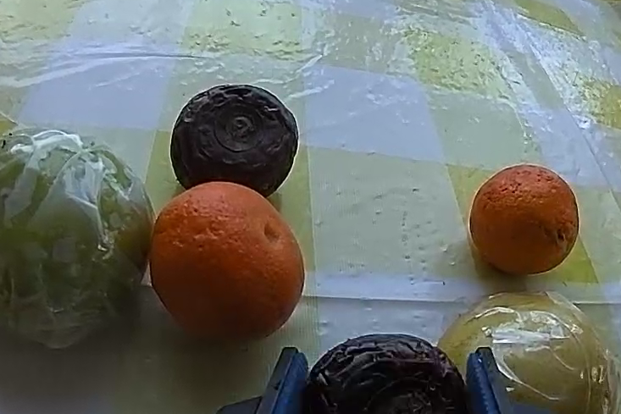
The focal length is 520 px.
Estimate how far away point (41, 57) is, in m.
0.178
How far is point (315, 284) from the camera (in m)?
0.157
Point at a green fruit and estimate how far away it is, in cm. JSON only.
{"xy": [49, 234], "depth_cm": 9.7}
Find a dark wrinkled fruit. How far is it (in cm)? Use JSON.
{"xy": [384, 401], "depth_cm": 11.0}
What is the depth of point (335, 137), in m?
0.201
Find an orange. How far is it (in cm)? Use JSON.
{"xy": [228, 272], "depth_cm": 11.5}
